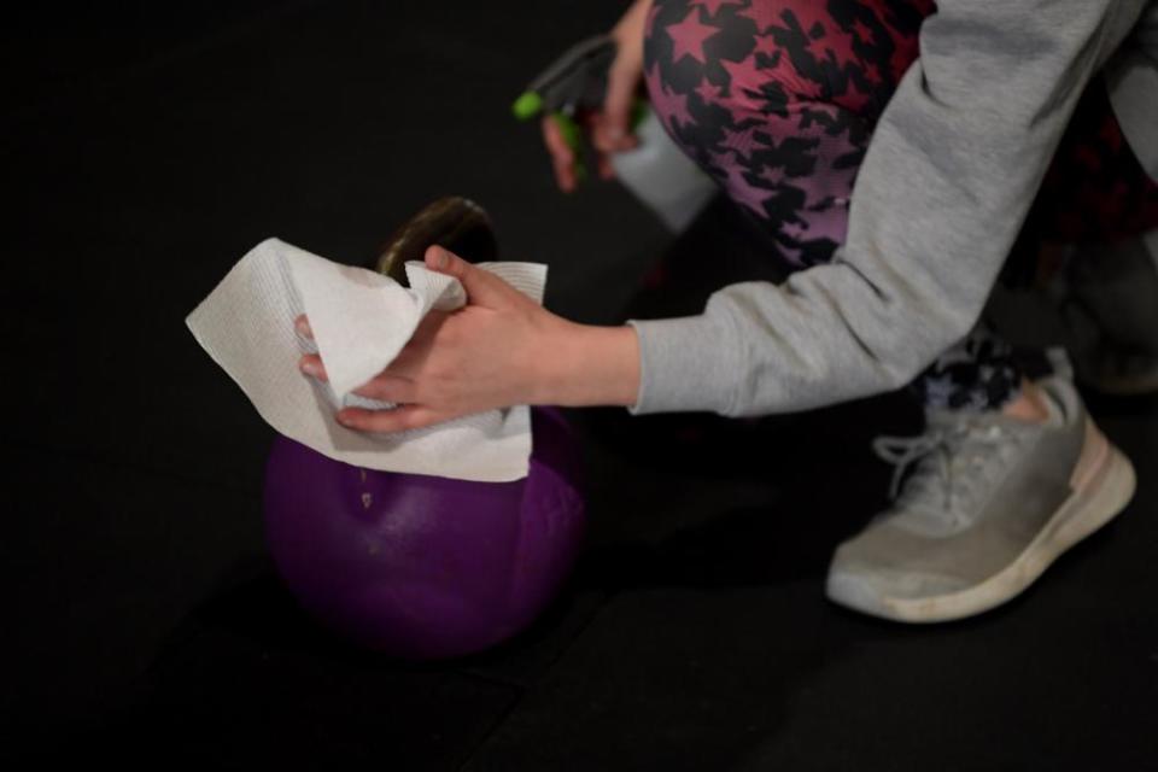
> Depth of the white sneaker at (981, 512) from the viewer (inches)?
59.7 inches
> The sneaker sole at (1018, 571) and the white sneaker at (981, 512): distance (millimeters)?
55 millimeters
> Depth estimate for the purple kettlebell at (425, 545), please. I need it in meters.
1.331 meters
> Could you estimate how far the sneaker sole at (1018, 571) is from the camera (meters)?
1.483 meters
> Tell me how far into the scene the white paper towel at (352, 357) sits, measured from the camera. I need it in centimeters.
122.3 centimeters
